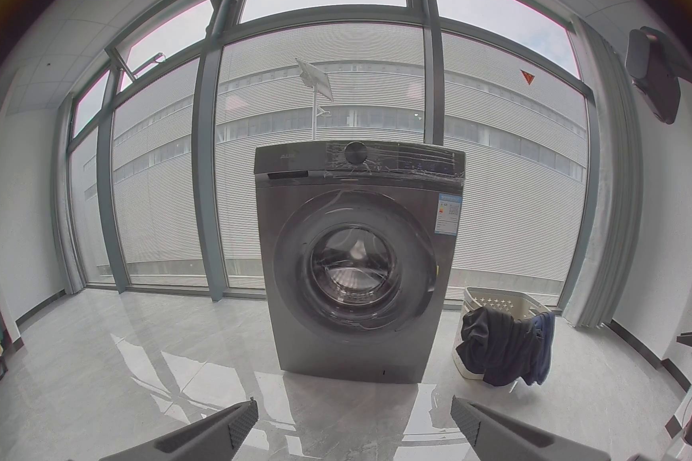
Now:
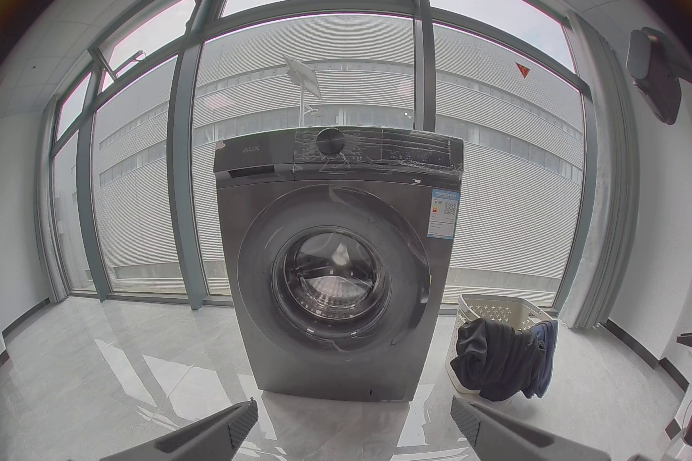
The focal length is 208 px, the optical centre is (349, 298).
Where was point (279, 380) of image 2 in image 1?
[301, 360]
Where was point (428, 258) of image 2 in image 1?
[435, 250]
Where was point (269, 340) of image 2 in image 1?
[295, 323]
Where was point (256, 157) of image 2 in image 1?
[292, 163]
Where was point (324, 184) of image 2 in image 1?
[350, 188]
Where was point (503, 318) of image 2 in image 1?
[505, 310]
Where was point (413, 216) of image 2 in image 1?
[423, 216]
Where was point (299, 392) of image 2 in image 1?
[318, 373]
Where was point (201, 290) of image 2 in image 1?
[222, 282]
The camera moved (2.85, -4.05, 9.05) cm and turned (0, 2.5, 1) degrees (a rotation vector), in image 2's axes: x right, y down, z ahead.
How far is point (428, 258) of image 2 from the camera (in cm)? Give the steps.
Same point in image 1: (435, 250)
Lens distortion: small
Without the rotation = (435, 250) rotated by (0, -2.5, -1) degrees = (424, 249)
Shift in y = 249 - 258 = -9 px, too small to triangulate
Depth ≈ 47.0 cm
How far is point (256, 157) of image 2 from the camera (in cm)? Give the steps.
Same point in image 1: (292, 163)
Lens distortion: too large to triangulate
Depth ≈ 38.1 cm
